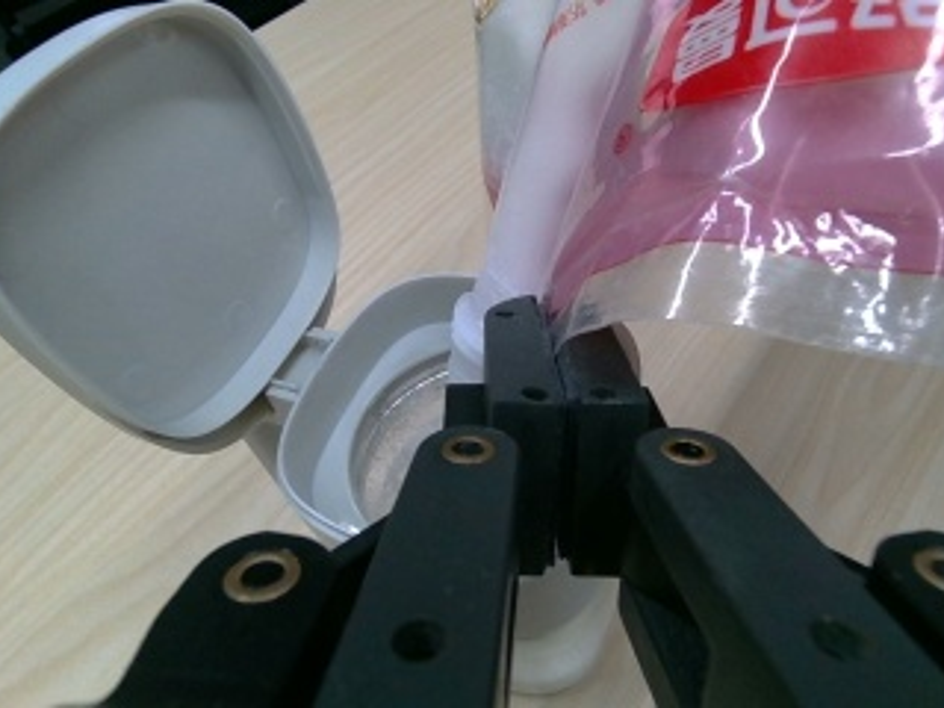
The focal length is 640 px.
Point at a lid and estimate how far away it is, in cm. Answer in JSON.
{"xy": [140, 222], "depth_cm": 12.1}
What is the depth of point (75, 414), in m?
0.293
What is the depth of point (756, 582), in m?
0.056
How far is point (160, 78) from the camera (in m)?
0.120
